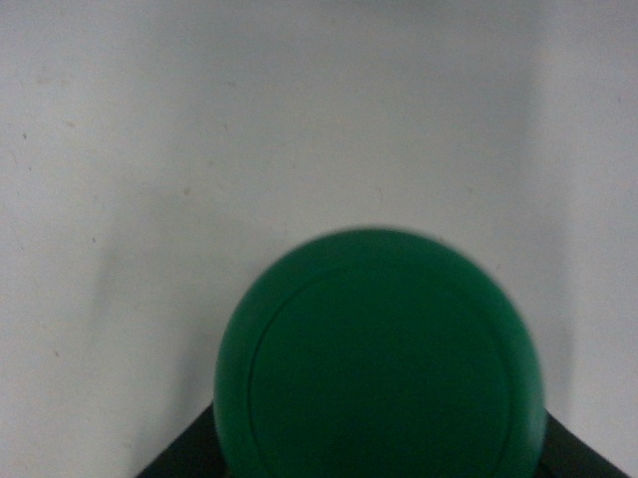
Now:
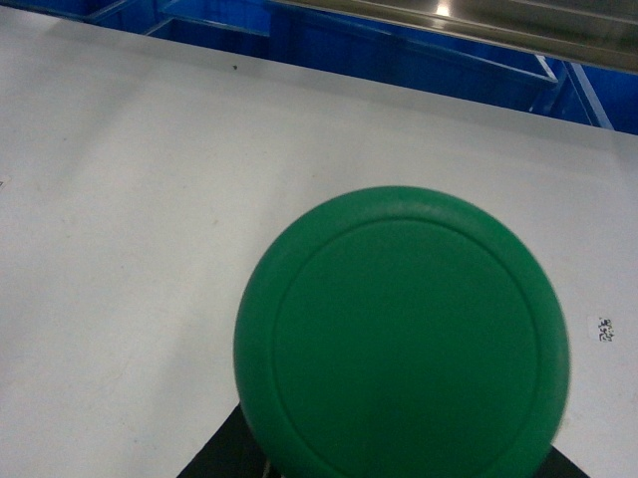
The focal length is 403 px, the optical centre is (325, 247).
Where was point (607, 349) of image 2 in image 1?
out of view
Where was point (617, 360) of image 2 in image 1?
out of view
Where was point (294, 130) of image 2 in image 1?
[150, 33]
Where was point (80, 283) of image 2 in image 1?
out of view
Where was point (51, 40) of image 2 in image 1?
out of view
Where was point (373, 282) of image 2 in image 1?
moved
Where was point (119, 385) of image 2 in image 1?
out of view
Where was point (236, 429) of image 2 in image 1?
on the gripper
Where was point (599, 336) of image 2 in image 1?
out of view
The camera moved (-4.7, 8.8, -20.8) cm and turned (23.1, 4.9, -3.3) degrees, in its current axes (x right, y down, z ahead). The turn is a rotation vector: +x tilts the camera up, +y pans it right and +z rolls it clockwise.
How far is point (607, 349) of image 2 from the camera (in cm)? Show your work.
Match in image 1: out of view, so can't triangulate
Depth by eye ~ 27.5 cm
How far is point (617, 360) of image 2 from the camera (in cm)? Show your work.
Match in image 1: out of view, so can't triangulate
Depth by eye ~ 27.0 cm
